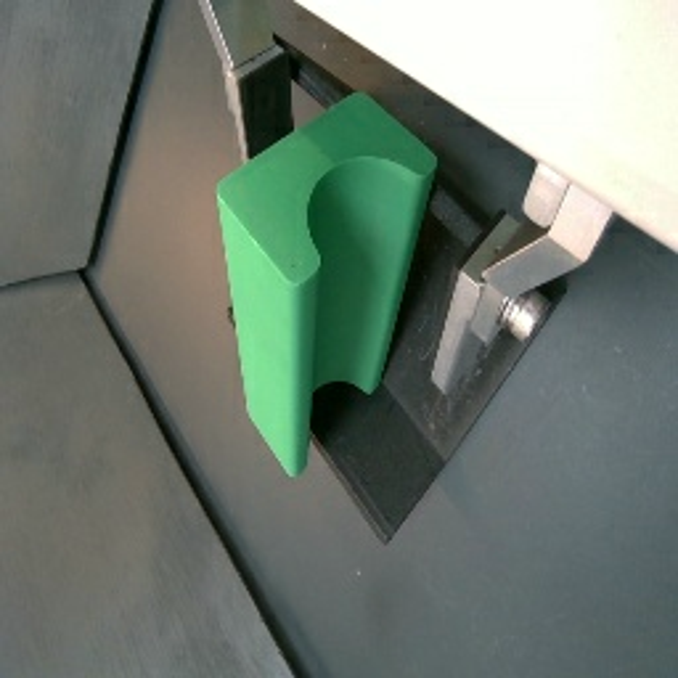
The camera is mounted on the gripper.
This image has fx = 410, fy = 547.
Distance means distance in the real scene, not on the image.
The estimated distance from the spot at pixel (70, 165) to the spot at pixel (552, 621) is thirty-eight centimetres.
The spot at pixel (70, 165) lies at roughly thirty-two centimetres from the camera.
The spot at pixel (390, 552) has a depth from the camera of twenty-two centimetres.
